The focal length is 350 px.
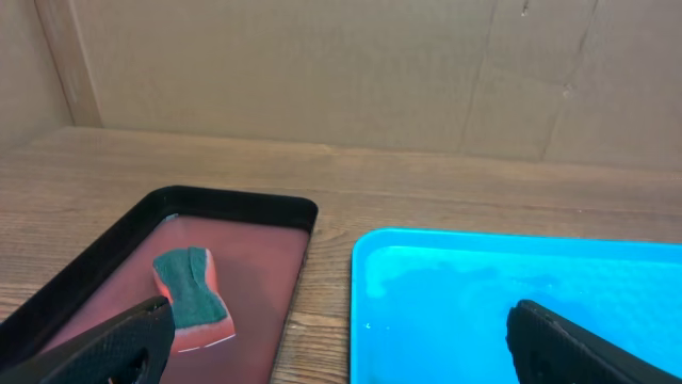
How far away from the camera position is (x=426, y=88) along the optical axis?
22.18 inches

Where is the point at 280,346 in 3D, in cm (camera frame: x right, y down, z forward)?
(-4.7, 11.8, 26.6)

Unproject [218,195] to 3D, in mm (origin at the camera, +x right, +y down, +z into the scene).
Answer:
(-137, 3, 385)

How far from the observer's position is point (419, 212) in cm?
44.3

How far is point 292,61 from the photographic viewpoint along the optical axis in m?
0.56

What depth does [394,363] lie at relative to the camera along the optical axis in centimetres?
25.9

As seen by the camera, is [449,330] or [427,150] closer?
[449,330]

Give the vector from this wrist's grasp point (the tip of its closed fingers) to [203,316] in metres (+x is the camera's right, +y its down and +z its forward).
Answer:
(-0.103, 0.058, 0.162)

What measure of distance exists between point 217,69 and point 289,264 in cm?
39.0

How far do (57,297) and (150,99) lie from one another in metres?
0.44

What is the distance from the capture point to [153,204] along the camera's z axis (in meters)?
0.37

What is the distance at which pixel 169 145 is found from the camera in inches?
22.88

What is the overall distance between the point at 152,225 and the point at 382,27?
420mm

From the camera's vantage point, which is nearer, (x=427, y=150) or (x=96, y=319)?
(x=96, y=319)

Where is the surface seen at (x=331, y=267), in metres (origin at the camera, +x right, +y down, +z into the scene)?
(-0.010, 0.074, 0.349)

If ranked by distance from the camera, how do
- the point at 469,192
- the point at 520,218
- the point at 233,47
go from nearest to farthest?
the point at 520,218 < the point at 469,192 < the point at 233,47

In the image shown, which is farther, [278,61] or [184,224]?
[278,61]

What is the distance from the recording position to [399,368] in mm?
255

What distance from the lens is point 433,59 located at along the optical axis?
542 mm

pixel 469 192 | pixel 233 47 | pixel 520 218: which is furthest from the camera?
pixel 233 47

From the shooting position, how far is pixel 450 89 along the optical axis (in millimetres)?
562

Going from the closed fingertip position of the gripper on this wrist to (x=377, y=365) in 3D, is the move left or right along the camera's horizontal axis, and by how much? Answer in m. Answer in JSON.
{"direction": "right", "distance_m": 0.027}

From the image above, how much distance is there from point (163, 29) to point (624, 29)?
70.3 cm

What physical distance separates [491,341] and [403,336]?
7.2 cm

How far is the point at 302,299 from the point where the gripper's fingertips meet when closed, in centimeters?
22.7

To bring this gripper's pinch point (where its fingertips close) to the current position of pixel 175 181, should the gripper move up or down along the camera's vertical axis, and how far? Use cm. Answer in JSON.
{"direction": "up", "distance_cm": 5.0}

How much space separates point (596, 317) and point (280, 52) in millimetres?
530
